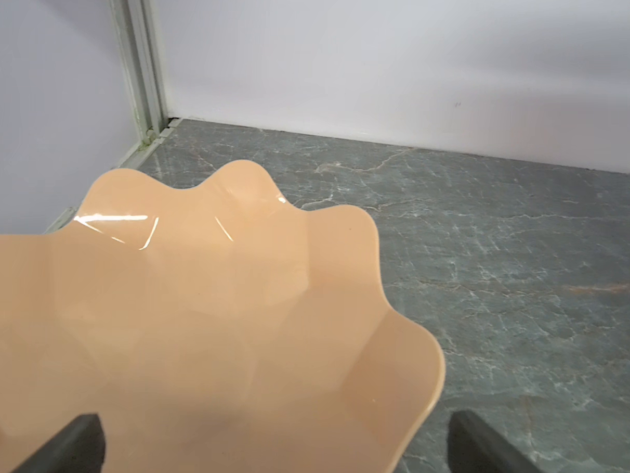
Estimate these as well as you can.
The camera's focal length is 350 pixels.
L/R of the peach dish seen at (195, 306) w.r.t. gripper:
Left
gripper advance to level with the peach dish:
13.6 cm
